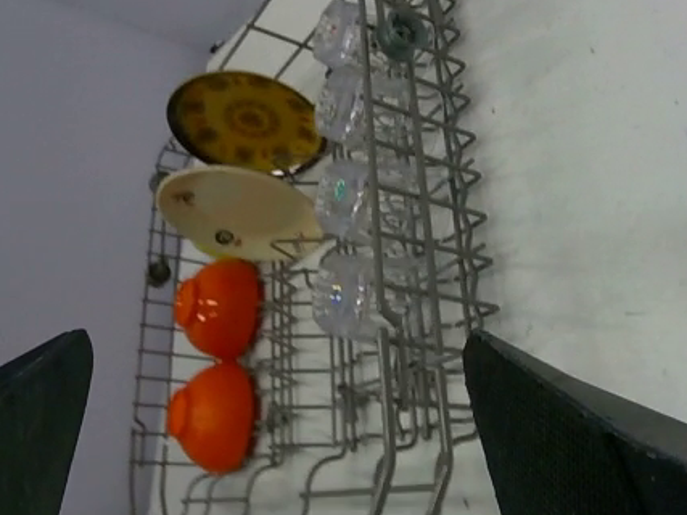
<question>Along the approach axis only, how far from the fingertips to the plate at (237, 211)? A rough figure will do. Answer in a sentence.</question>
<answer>The along-axis distance from the fingertips to the plate at (237, 211) works out to 30 cm.</answer>
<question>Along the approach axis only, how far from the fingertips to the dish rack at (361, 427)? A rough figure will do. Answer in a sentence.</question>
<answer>The along-axis distance from the fingertips to the dish rack at (361, 427) works out to 11 cm.</answer>
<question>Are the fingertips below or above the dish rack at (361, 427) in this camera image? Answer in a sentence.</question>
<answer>In the camera image, the fingertips are above the dish rack at (361, 427).</answer>
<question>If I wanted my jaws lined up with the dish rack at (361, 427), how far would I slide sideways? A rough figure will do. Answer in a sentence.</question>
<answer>Compared with the fingertips, the dish rack at (361, 427) sits off to the side by 6 cm right.</answer>
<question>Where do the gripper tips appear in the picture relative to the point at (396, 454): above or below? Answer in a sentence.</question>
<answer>In the picture, the gripper tips are above the point at (396, 454).</answer>
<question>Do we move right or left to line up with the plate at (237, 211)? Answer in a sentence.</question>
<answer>Relative to the end effector, the plate at (237, 211) falls on the left.</answer>
